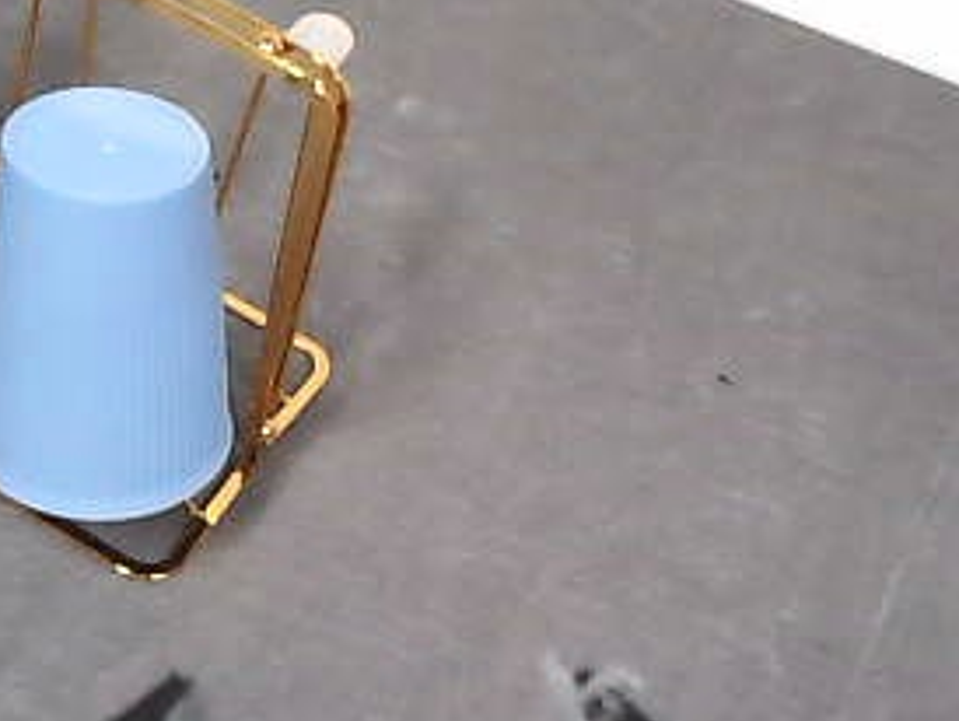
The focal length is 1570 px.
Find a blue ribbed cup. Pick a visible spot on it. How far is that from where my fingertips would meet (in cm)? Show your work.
Where the fingertips would meet: pixel (404, 712), depth ≈ 13.4 cm
Blue ribbed cup: pixel (103, 376), depth ≈ 44.0 cm
Ahead = object depth − fingertip depth = 44.0 − 13.4 = 30.6 cm
Right of the fingertips ≈ -8.4 cm
Down from the fingertips ≈ -3.5 cm
Straight-line distance = √(ahead² + right² + down²) = √(30.6² + (-8.4)² + (-3.5)²) = 31.9 cm
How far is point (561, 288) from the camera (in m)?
0.654
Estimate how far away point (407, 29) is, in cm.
74.1
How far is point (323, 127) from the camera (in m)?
0.439
